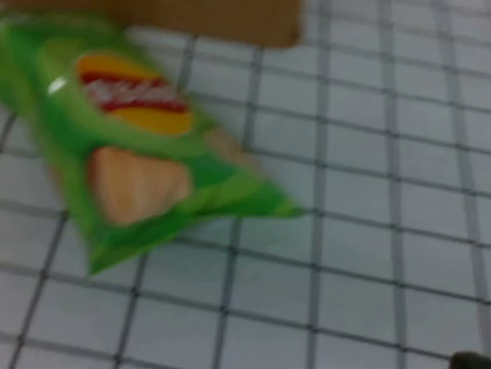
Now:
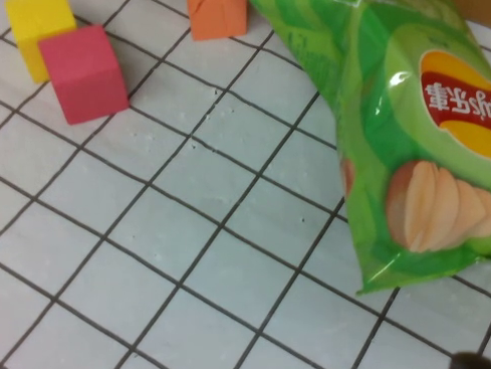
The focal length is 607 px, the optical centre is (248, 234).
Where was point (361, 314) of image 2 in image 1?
[115, 297]
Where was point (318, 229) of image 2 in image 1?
[51, 234]
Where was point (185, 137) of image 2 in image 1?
out of view
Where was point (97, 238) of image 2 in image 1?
out of view
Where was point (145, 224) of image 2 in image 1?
out of view
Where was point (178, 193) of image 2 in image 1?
out of view
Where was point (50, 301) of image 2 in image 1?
out of view
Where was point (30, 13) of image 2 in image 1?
out of view
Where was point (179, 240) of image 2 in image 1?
out of view
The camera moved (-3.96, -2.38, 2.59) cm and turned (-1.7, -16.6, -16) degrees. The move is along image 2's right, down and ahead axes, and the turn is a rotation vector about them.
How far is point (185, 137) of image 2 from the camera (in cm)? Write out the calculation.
Match in image 1: out of view, so can't triangulate
Depth by eye ≈ 34.6 cm
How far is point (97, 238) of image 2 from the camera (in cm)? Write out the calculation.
Match in image 1: out of view, so can't triangulate
Depth by eye ≈ 31.7 cm
